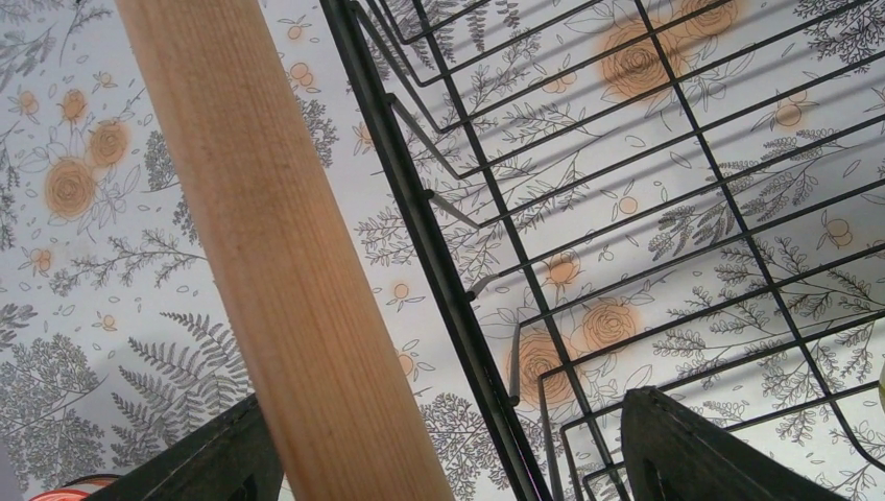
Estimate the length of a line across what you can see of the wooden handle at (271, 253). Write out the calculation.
Actual span ≈ 2.1 cm
Edges: (215, 276), (344, 225)
Apparent span = √((344 − 215)² + (276 − 225)²) = 139 px
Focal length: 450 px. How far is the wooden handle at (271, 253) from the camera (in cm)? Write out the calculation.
Distance = focal length × actual span ÷ apparent span = 450 × 2.1 ÷ 139 = 6.8 cm
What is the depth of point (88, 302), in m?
0.295
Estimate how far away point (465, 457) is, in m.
0.250
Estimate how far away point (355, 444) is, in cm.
6.5
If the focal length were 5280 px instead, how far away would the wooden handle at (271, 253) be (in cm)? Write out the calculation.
Distance = focal length × actual span ÷ apparent span = 5280 × 2.1 ÷ 139 = 79.8 cm
